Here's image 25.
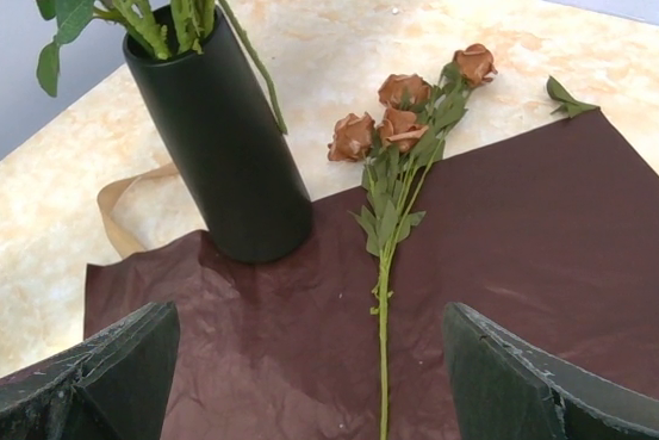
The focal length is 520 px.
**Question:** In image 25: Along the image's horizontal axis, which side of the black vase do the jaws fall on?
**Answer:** right

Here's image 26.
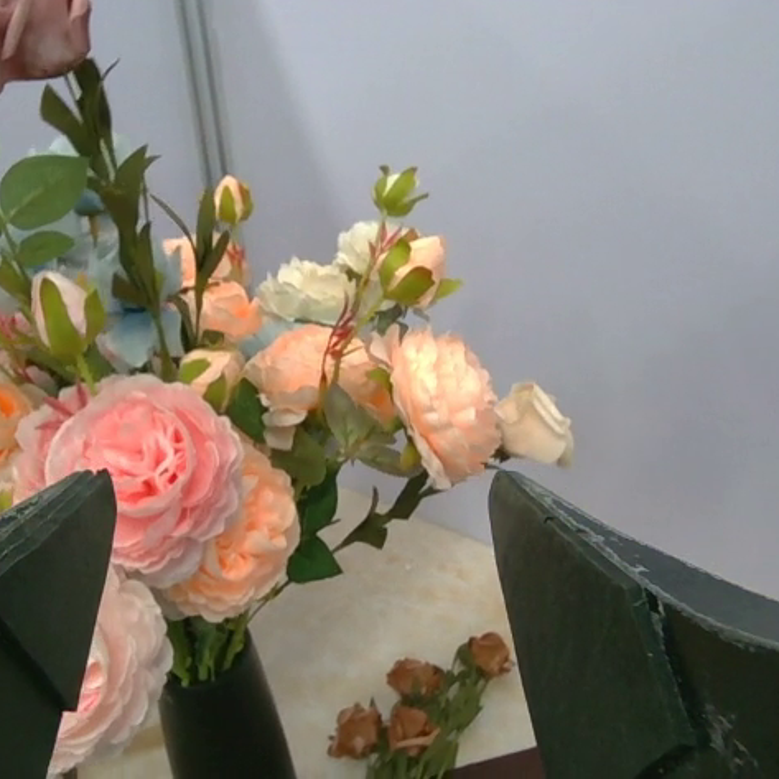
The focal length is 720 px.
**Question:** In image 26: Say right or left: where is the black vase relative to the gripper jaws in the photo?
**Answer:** left

